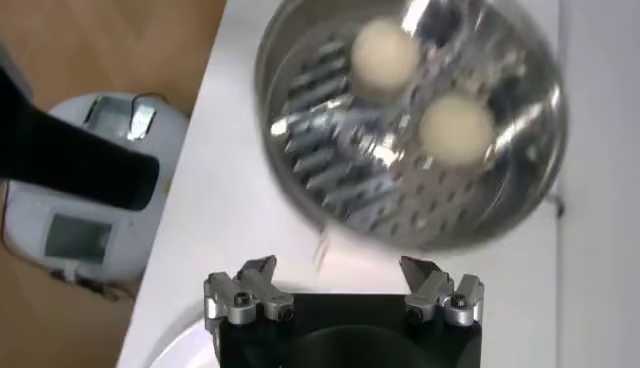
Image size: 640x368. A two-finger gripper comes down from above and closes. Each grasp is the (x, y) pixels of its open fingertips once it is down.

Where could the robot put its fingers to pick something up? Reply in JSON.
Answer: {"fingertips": [[347, 46], [420, 77]]}

